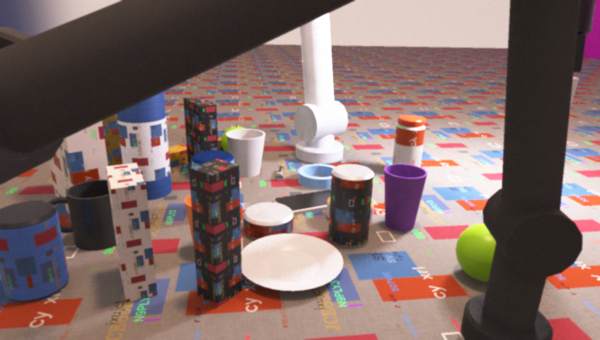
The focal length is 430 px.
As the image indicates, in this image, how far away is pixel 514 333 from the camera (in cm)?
46.0

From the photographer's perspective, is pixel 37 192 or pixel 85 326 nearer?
pixel 85 326

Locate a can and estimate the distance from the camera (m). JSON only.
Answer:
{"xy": [350, 205], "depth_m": 0.659}

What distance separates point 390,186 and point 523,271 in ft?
1.026

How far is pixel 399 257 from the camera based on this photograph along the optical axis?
66.5cm

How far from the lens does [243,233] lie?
725 millimetres

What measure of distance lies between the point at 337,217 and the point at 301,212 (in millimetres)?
136

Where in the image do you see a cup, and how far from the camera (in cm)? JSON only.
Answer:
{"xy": [246, 150], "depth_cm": 93.9}

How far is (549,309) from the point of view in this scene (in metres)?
0.554

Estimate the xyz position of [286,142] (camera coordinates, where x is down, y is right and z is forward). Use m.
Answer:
(-0.081, -0.038, 1.244)

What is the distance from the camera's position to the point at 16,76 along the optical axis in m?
0.207

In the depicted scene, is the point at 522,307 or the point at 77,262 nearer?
the point at 522,307

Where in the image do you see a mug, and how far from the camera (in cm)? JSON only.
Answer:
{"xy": [89, 215], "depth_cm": 64.1}

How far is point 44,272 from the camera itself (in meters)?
0.538

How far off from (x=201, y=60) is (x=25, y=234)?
40.5 centimetres

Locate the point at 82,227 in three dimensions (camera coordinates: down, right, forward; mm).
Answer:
(87, -329, 648)

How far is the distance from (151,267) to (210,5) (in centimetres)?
40.3

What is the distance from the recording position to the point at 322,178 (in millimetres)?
907

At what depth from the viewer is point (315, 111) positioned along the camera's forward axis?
102.5 cm

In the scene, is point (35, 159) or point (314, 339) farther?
point (314, 339)
